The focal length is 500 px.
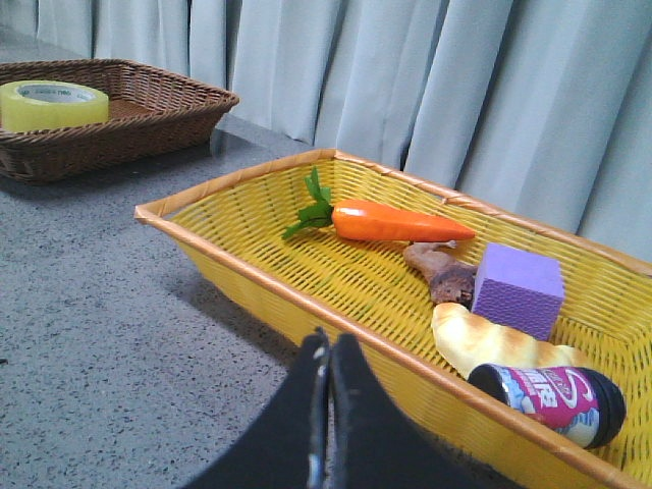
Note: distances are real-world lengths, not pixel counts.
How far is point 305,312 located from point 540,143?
1.435ft

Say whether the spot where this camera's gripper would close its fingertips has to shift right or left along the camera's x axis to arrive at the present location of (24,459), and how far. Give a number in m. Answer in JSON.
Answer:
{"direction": "left", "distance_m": 0.153}

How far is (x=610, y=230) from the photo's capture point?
24.39 inches

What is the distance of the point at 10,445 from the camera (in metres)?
0.255

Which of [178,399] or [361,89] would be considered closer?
[178,399]

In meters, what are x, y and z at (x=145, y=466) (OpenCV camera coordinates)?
(-0.096, 0.120, 0.260)

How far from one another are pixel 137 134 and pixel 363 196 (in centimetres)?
26.0

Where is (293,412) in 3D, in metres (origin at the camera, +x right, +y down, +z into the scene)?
(-0.006, 0.028, 0.080)

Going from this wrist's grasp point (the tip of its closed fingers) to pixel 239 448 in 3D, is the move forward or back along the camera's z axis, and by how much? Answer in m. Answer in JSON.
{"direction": "back", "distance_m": 0.046}

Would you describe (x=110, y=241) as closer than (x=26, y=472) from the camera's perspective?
No

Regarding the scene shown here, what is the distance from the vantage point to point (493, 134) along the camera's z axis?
661mm

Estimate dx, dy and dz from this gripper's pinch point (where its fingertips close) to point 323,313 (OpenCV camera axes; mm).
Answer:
(-4, 14, 168)

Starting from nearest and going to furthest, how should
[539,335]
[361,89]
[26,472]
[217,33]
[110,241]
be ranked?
[26,472], [539,335], [110,241], [361,89], [217,33]

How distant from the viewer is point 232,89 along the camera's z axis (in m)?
0.839

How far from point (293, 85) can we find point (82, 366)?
1.852 ft

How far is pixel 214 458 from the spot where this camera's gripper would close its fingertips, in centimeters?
18.9

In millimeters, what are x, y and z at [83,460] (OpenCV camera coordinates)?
(-126, 116, 256)

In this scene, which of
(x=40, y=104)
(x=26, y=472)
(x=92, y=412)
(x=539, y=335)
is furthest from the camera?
(x=40, y=104)

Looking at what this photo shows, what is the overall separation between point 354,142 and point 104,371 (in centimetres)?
50.9

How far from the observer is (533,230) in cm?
47.8

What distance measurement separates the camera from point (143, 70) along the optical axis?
2.461 feet

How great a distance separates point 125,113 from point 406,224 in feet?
1.497

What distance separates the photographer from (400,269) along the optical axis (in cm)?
48.0

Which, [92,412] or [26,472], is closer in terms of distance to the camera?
[26,472]

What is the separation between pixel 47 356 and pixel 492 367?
0.890 feet

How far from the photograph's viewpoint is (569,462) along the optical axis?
0.225m

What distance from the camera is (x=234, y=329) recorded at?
36.7 cm
